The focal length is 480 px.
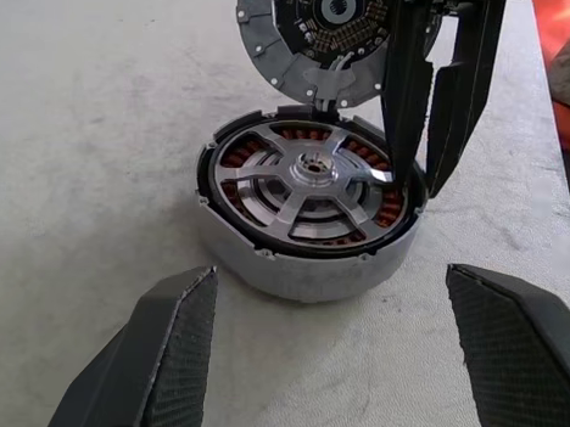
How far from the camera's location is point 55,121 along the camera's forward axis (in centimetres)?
21.5

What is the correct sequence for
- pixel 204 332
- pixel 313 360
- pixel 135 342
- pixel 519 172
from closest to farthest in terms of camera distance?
pixel 135 342 < pixel 204 332 < pixel 313 360 < pixel 519 172

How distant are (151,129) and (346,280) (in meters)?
0.118

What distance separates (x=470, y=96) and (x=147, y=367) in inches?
5.79

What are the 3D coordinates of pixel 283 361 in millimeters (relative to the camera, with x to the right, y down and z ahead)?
(0, 46, 145)

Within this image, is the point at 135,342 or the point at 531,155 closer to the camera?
the point at 135,342

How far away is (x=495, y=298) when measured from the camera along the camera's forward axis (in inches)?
3.25

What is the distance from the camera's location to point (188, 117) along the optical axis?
226 mm

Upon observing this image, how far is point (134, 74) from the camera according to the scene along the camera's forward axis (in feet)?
0.807

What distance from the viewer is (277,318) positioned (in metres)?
0.157

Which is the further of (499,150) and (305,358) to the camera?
(499,150)

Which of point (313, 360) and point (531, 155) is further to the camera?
point (531, 155)

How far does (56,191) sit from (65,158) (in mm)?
20

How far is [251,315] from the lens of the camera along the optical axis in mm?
157

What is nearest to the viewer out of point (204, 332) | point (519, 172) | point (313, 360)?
point (204, 332)

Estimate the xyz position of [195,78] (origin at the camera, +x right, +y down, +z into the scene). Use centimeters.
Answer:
(-4.5, -6.9, 24.9)

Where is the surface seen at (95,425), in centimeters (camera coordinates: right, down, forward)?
(-2.3, 2.6, 5.8)

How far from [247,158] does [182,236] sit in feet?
0.124

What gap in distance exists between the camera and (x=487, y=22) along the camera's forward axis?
160mm

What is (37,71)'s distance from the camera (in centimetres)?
24.1

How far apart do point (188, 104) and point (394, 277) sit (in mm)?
129

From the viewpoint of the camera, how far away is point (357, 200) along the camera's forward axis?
17.3cm

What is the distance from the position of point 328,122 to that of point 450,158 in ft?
0.161
